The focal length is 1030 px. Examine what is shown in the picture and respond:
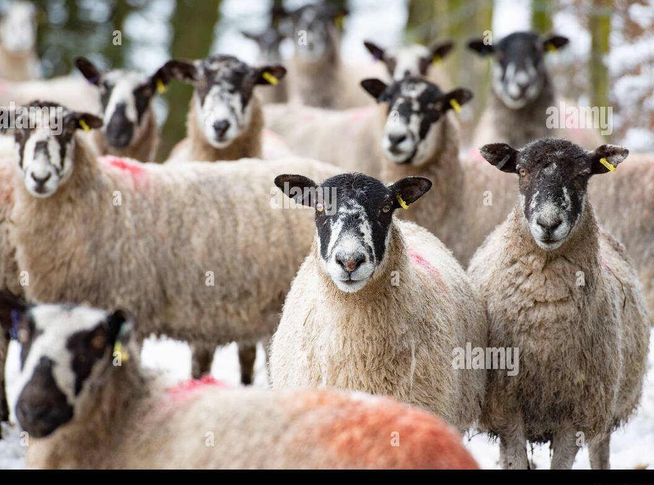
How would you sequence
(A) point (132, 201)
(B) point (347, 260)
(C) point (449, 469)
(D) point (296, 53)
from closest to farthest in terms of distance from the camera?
(C) point (449, 469), (B) point (347, 260), (A) point (132, 201), (D) point (296, 53)

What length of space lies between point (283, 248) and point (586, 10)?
13.8ft

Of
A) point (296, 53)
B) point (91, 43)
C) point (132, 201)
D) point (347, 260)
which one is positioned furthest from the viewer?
point (91, 43)

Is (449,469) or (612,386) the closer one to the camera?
(449,469)

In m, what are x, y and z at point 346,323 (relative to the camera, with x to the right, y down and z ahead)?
(0.08, 0.33, 4.26)

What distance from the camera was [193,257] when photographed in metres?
5.96

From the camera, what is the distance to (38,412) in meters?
3.27

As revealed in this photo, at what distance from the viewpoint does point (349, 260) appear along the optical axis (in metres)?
4.03

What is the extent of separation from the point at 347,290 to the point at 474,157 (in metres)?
3.27

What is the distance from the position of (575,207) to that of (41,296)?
9.54ft

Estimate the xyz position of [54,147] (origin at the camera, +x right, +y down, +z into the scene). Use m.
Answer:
(-1.51, -0.53, 5.69)

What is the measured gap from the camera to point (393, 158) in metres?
6.63

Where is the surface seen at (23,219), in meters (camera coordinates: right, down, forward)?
(-1.70, -0.13, 5.76)

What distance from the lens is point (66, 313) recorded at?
3414mm

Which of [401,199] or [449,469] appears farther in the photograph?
[401,199]

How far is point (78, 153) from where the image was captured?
19.3 ft

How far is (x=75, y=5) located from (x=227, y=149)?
31.2 ft

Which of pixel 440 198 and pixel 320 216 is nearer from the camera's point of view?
pixel 320 216

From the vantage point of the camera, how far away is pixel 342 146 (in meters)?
8.67

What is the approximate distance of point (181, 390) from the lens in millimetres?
3534

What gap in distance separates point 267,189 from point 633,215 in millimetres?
2212

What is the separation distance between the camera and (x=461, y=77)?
13319mm

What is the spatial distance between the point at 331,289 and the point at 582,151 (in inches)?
53.3
